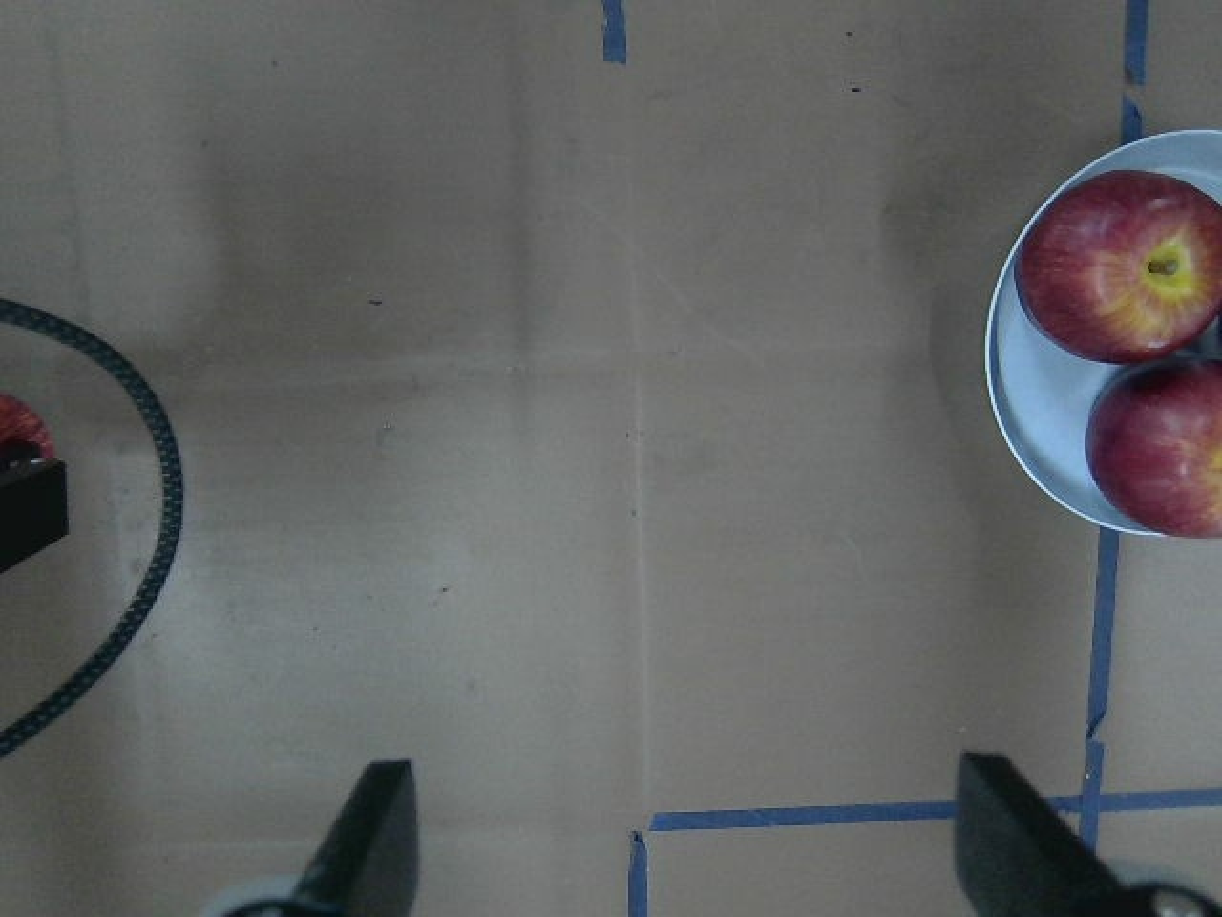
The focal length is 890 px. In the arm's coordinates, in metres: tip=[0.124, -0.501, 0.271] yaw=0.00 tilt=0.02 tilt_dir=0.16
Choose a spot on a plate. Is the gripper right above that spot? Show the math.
Plate: pixel (1045, 390)
Going straight down, the gripper lands at: (632, 523)
Error right in the image ≈ 0.196 m
Error up in the image ≈ 0.060 m
Image right, in the arm's axes = (cos(yaw), sin(yaw)) = (cos(0.00), sin(0.00)) = (1.000, 0.000)
Image up, in the arm's axes = (-sin(yaw), cos(yaw)) = (0.000, 1.000)
Move = error right · image right + error up · image up = 0.196 · (1.000, 0.000) + 0.060 · (0.000, 1.000) = (0.196, 0.060) m
New position = tip + move = (0.124, -0.501) + (0.196, 0.060) = (0.320, -0.441) m
Length of the move = √(0.196² + 0.060²) = 0.205 m
Lined up (within 0.02 m)? 0.205 ≥ 0.02, so no
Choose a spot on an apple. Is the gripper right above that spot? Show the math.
Apple: pixel (1117, 272)
Going straight down, the gripper lands at: (632, 523)
Error right in the image ≈ 0.190 m
Error up in the image ≈ 0.108 m
Image right, in the arm's axes = (cos(yaw), sin(yaw)) = (cos(0.00), sin(0.00)) = (1.000, 0.000)
Image up, in the arm's axes = (-sin(yaw), cos(yaw)) = (0.000, 1.000)
Move = error right · image right + error up · image up = 0.190 · (1.000, 0.000) + 0.108 · (0.000, 1.000) = (0.190, 0.108) m
New position = tip + move = (0.124, -0.501) + (0.190, 0.108) = (0.314, -0.393) m
Length of the move = √(0.190² + 0.108²) = 0.219 m
Lined up (within 0.02 m)? 0.219 ≥ 0.02, so no
